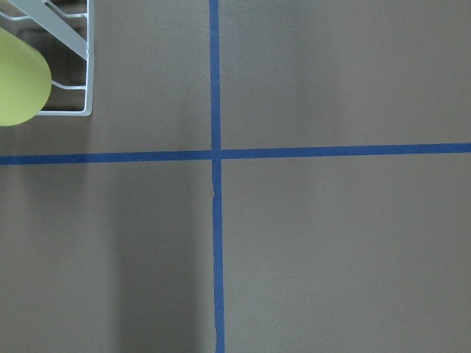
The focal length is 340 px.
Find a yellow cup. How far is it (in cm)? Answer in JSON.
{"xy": [25, 73], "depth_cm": 26.0}
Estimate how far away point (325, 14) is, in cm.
36.6
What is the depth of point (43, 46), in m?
0.369
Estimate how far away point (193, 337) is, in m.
0.357
